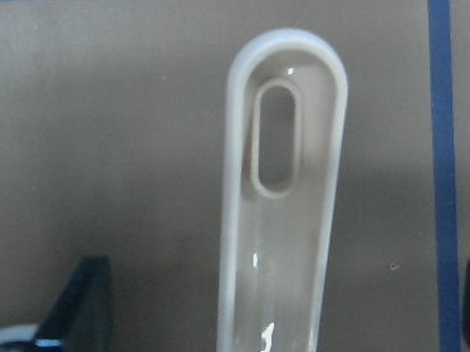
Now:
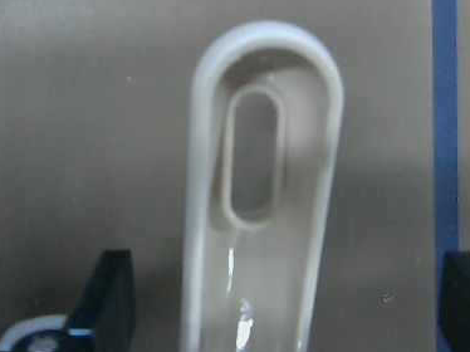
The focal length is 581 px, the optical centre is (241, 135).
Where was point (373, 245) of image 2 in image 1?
[382, 220]
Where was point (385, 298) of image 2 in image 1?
[393, 267]
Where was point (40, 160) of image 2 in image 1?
[90, 150]
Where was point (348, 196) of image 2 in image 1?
[358, 177]
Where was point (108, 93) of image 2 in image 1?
[147, 91]
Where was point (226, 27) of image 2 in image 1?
[248, 31]
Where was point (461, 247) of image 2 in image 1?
[460, 220]
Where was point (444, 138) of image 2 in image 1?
[442, 124]
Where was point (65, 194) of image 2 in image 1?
[112, 179]
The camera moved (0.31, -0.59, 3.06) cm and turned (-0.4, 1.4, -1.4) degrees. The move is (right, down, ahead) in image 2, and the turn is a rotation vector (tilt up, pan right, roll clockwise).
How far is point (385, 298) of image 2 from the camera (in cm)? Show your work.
In image 1: (393, 267)
Lens distortion: small
Corrected for the turn = (393, 267) rotated by (0.4, -1.4, 1.4) degrees = (375, 265)
Disparity in y = 265 - 298 = -33 px
Pixels from centre = 265 - 135 = 130 px
Depth = (focal length * move down - pixels from centre * move ahead) / disparity = (581 * (-0.59) - 130 * 3.06) / (-33) = (-342.79 - 397.8) / (-33) = -740.59 / (-33) = 22.4 cm
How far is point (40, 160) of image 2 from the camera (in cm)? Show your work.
In image 1: (90, 150)
Lens distortion: small
Corrected for the turn = (90, 150) rotated by (0.4, -1.4, 1.4) degrees = (74, 142)
Disparity in x = 74 - 40 = 34 px
Pixels from centre = 74 - 241 = -167 px
Depth = (focal length * move right - pixels from centre * move ahead) / disparity = (581 * 0.31 - (-167) * 3.06) / 34 = (180.11 - (-511.02)) / 34 = 691.13 / 34 = 20.3 cm
